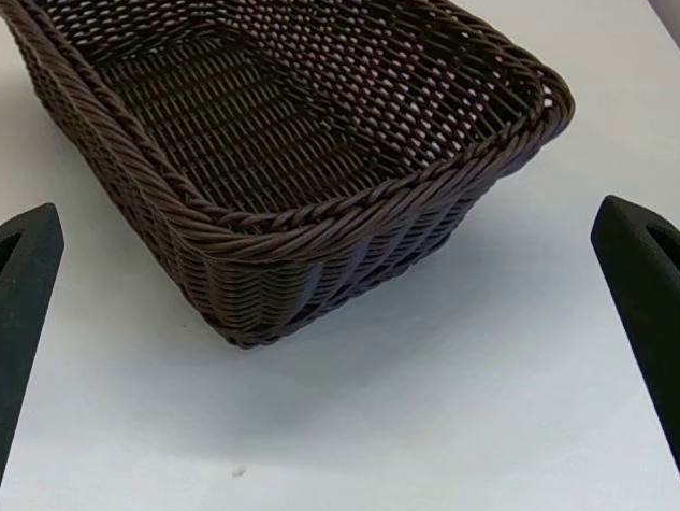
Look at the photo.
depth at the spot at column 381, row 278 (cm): 39
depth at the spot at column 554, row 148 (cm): 55
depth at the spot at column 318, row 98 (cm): 51
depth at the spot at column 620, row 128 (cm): 59
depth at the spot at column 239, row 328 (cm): 34
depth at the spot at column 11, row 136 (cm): 43
